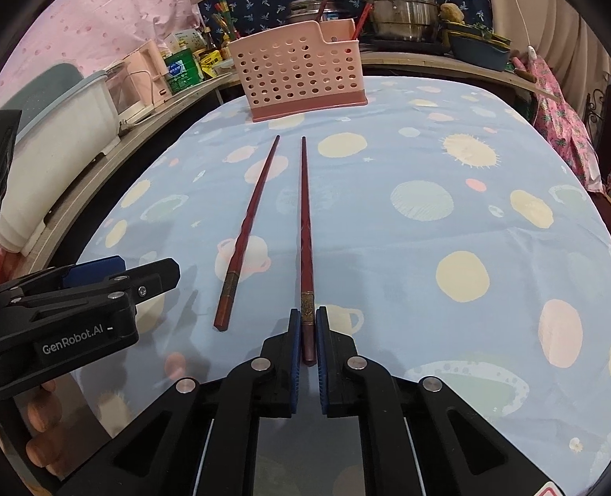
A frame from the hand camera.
The point at <424, 165> is farther from the camera than the cloth located at <425, 237> by 0.046 meters.
From the lens, the point at <491, 238> is about 0.130 meters away.
Of the point at <329, 368> and the point at <475, 160>, the more distant from the viewpoint is the point at <475, 160>.
The depth at the point at <337, 258> is 0.150 meters.
In camera coordinates, the point at <399, 256> has a depth of 0.141 meters.
In camera coordinates, the point at <263, 70> has a depth of 0.282 meters.
The straight-line distance between the cloth located at <425, 237> and the point at <337, 258> is 0.060 meters.
